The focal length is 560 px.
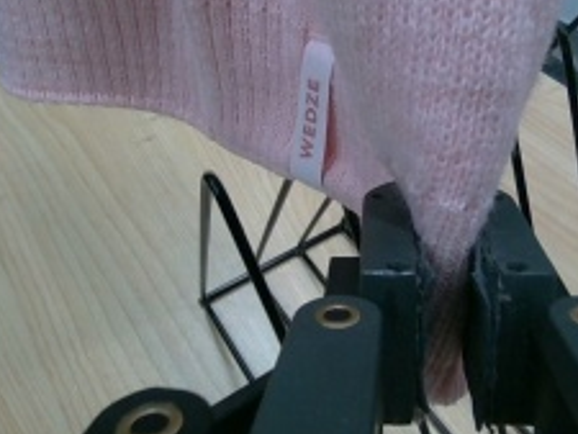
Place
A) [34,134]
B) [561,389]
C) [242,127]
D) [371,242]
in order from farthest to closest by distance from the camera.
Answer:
1. [34,134]
2. [242,127]
3. [371,242]
4. [561,389]

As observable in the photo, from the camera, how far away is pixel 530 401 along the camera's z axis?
77 millimetres

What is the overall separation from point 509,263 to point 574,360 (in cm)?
2.0

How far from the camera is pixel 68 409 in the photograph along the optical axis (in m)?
0.301

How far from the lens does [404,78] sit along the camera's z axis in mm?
79

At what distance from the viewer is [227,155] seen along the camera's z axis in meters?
0.411

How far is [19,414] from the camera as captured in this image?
0.994 feet

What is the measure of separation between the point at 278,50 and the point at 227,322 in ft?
0.665

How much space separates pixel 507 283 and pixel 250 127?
0.108 m

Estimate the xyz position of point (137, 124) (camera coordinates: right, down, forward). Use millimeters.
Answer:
(-112, -71, 445)

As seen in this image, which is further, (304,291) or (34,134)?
(34,134)

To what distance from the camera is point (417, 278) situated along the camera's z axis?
79mm

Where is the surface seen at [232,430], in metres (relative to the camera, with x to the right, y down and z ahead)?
(-0.006, 0.024, 0.067)

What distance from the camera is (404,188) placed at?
8.9 cm

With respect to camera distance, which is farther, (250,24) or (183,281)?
(183,281)

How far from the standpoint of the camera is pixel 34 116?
18.27 inches

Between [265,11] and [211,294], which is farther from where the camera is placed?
[211,294]

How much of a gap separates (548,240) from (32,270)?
1.031 ft

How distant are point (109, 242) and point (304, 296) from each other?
0.427ft

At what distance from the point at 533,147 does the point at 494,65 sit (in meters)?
0.347

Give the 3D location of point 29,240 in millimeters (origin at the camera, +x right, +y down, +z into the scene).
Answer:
(-158, 14, 380)

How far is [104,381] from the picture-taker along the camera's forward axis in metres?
0.309

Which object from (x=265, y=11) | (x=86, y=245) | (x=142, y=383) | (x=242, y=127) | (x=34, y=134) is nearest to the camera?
(x=265, y=11)
